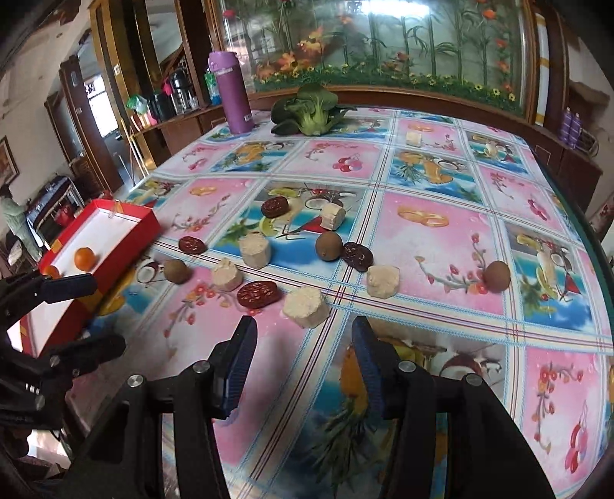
3D dist the spot at pixel (494, 299) to the spot at pixel (208, 335) (cm) = 22.4
the spot at pixel (320, 222)/the spot at pixel (235, 394) closer to camera = spot at pixel (235, 394)
est. distance the spot at pixel (118, 362) to the spot at pixel (241, 202) (cm) = 22.2
dist the spot at pixel (191, 247) to the spot at pixel (235, 394) (cm) = 17.5
nearer of the spot at pixel (241, 202) and the spot at pixel (494, 299) = spot at pixel (494, 299)
foreground pick, the spot at pixel (208, 335) vs the spot at pixel (191, 247) = spot at pixel (208, 335)
the spot at pixel (118, 362) distance to camera (cm) = 14.1
